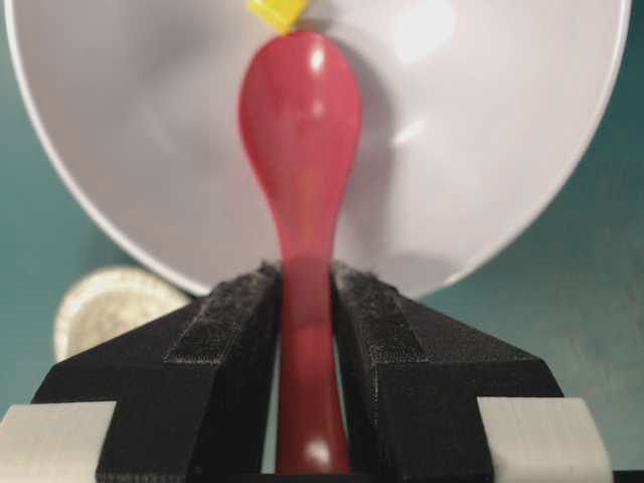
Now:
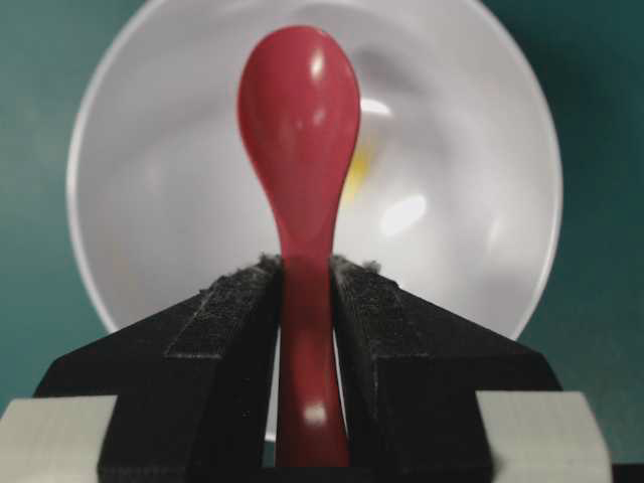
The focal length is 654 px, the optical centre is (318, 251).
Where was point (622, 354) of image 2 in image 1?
out of view
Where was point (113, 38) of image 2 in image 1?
out of view
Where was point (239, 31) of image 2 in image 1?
out of view
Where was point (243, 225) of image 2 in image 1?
[239, 29]
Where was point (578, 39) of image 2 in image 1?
out of view
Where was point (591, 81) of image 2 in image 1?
out of view
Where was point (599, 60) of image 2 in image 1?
out of view
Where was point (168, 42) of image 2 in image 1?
out of view
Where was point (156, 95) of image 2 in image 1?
out of view
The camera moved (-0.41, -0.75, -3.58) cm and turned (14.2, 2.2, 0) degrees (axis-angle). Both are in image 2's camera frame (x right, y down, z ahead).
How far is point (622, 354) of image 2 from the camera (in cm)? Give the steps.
In image 1: out of view, so can't triangulate
Estimated depth ≈ 25.0 cm
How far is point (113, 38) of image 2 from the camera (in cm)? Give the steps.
In image 1: out of view, so can't triangulate
Estimated depth ≈ 27.2 cm
